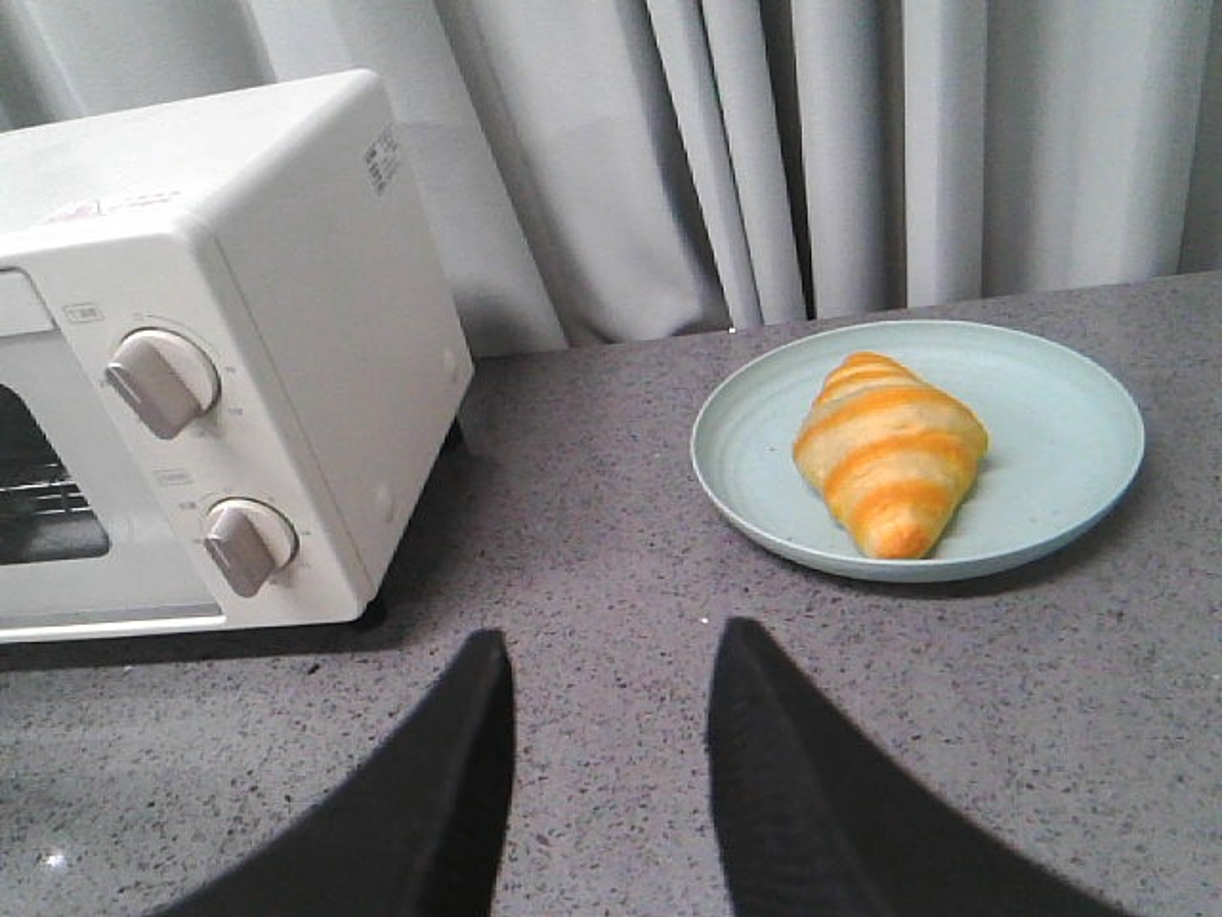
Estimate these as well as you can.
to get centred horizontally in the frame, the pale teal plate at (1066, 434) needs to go left.
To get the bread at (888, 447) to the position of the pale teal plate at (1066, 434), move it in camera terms 3.7 inches right, 0.2 inches up and 1.5 inches forward.
